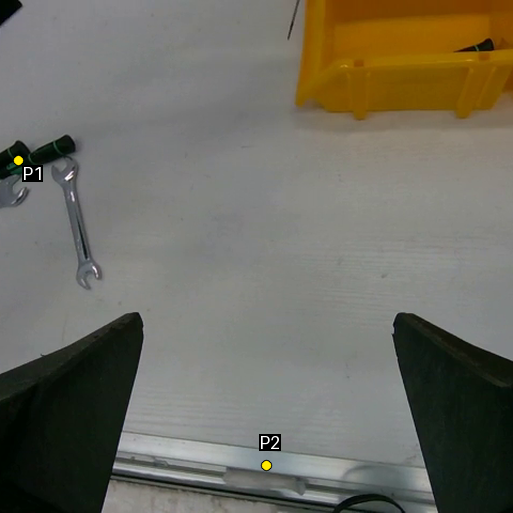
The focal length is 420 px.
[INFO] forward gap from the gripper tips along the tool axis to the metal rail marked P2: 0.8 inches
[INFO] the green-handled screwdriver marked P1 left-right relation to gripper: Left
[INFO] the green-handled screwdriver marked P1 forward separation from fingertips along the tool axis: 11.8 inches
